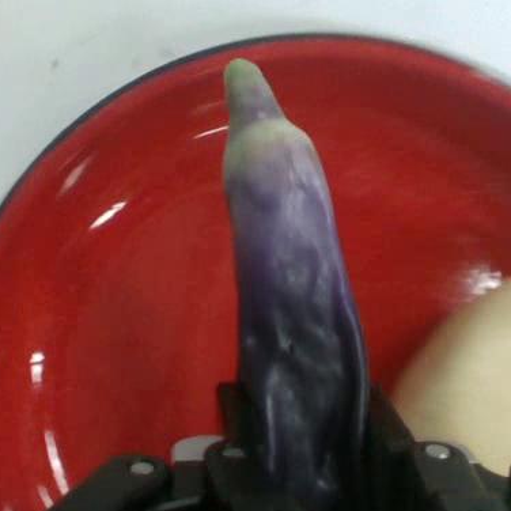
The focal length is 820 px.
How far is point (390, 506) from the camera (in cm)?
14.8
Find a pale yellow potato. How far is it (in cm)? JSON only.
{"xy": [504, 379], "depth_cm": 23.1}
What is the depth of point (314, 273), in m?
0.16
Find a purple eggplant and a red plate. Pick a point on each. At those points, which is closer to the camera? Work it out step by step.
Purple eggplant: pixel (302, 373), depth ≈ 15.9 cm
Red plate: pixel (93, 343), depth ≈ 31.3 cm
Compare the depths: 15.9 < 31.3
Closer: purple eggplant
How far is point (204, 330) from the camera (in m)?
0.31
